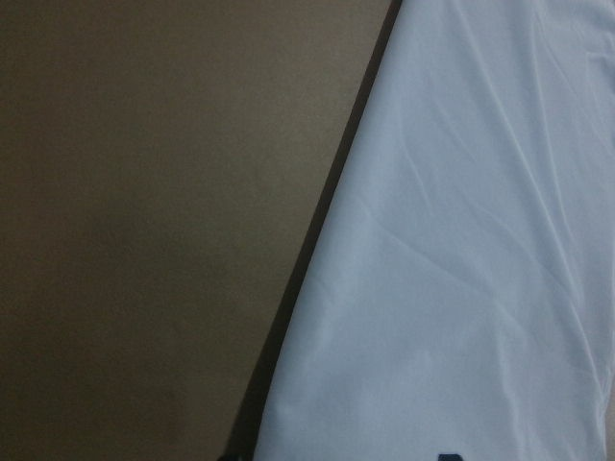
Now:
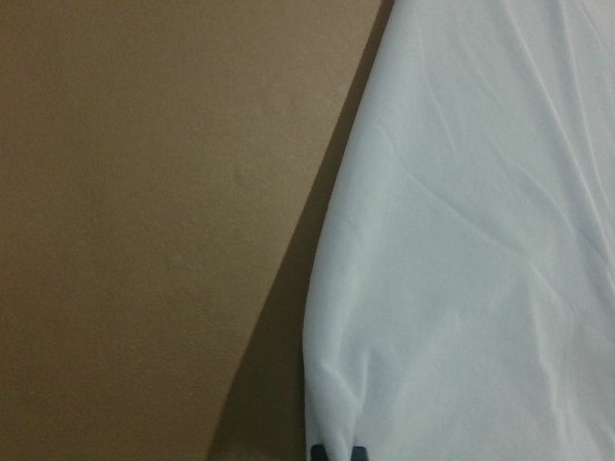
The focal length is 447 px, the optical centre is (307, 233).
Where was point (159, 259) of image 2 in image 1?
[166, 328]
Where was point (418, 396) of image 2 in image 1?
[388, 428]
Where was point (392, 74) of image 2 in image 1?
[371, 143]
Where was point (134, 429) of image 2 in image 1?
out of view
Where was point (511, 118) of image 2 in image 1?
[482, 170]
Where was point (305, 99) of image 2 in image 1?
[291, 175]
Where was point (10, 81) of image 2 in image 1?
[43, 189]
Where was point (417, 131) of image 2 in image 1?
[393, 192]
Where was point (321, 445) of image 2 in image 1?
out of view
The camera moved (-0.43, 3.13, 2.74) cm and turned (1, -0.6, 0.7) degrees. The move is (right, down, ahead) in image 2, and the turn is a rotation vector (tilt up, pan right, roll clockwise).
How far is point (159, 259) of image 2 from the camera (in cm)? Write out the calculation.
Match in image 1: (166, 328)
Lens distortion: small
With the camera's turn undone = (166, 328) rotated by (-1, 0.6, -0.7) degrees = (172, 338)
Shift in y = 338 - 259 = 79 px
Pixels from centre = 338 - 233 = 105 px
Depth = (focal length * move down - pixels from centre * move ahead) / shift = (447 * 3.13 - 105 * 2.74) / 79 = (1399.11 - 287.7) / 79 = 1111.41 / 79 = 14.1 cm
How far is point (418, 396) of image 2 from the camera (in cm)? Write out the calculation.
Match in image 1: (388, 428)
Lens distortion: small
With the camera's turn undone = (388, 428) rotated by (-1, 0.6, -0.7) degrees = (396, 437)
Shift in y = 437 - 396 = 41 px
Pixels from centre = 437 - 233 = 204 px
Depth = (focal length * move down - pixels from centre * move ahead) / shift = (447 * 3.13 - 204 * 2.74) / 41 = (1399.11 - 558.96) / 41 = 840.15 / 41 = 20.5 cm
